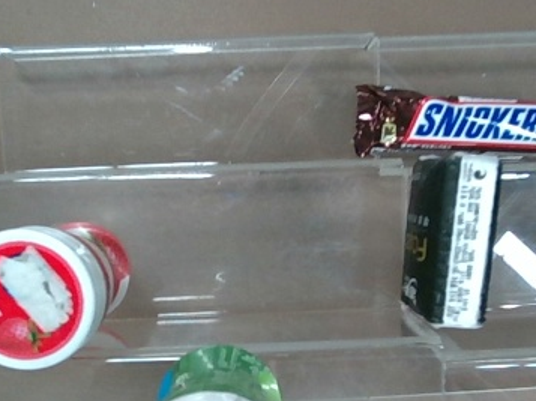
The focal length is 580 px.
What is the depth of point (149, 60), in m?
0.38
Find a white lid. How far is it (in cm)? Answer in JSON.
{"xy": [29, 325], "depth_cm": 22.0}
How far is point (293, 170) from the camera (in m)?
0.39
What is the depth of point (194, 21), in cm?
37.4
